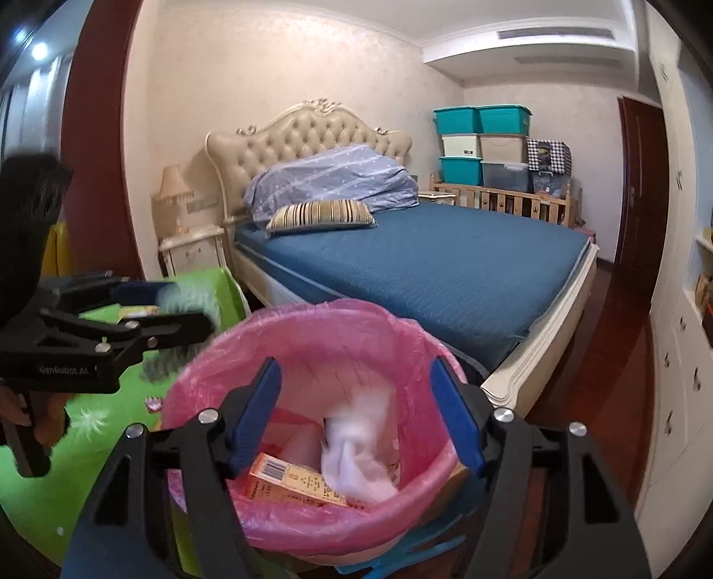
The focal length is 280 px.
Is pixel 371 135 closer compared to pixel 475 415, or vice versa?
pixel 475 415

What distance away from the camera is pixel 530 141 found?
80.24 inches

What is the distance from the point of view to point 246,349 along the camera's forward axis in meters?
0.255

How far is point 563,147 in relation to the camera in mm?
1806

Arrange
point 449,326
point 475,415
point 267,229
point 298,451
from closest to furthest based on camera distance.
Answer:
point 475,415
point 298,451
point 449,326
point 267,229

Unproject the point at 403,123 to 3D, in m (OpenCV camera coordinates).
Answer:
(0.540, -1.936, 2.667)

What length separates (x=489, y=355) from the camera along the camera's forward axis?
49.7 centimetres

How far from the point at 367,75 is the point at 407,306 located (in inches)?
111.49

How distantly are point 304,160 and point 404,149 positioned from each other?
1.392 m

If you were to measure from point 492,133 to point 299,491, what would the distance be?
329.6cm

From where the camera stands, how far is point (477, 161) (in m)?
2.656

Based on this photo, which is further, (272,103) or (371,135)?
(371,135)

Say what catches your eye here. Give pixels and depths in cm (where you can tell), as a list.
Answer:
- white tissue (356, 450)
- pink liner (311, 314): 28.8 cm
- blue bed (424, 267): 83.5 cm
- cloth (182, 305)
- orange barcoded box (290, 480): 21.2 cm

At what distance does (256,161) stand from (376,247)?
1.439 meters

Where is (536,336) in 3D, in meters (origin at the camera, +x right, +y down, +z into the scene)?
(0.461, 0.108, 0.587)

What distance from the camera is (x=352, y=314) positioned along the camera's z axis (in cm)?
28.3

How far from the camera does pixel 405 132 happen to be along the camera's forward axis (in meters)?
2.714

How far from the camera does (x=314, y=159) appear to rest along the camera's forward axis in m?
1.774
